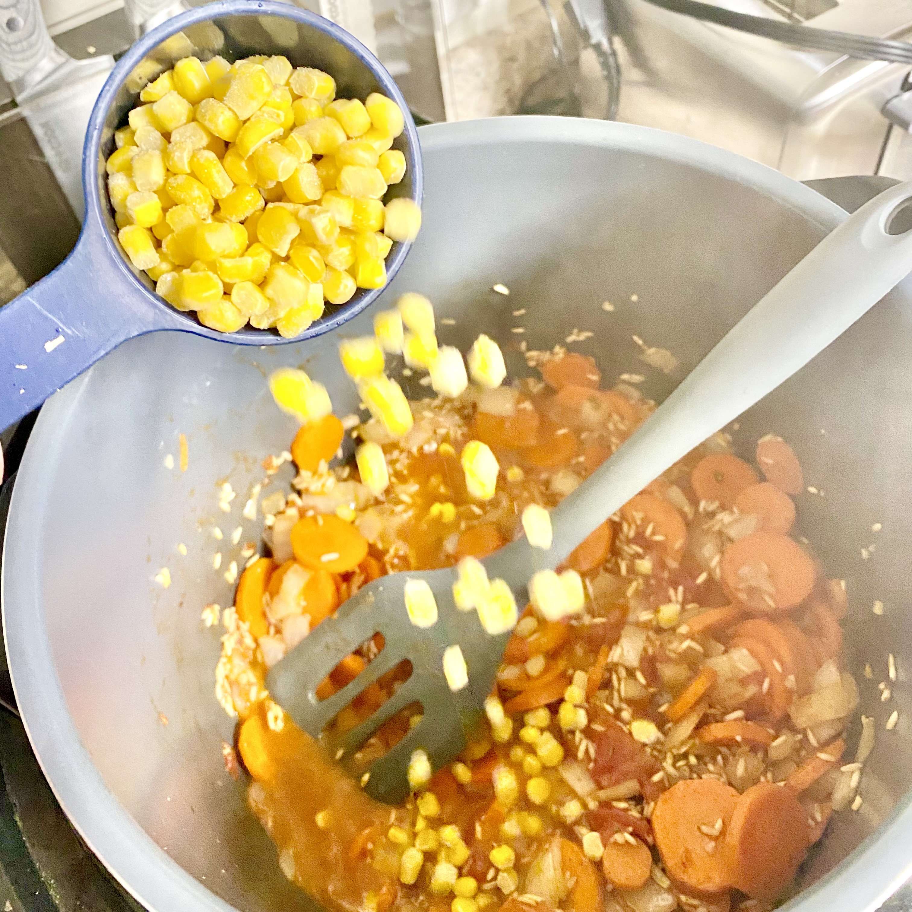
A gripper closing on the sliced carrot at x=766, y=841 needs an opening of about 0.03 m.
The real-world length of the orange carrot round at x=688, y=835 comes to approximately 0.03 m.
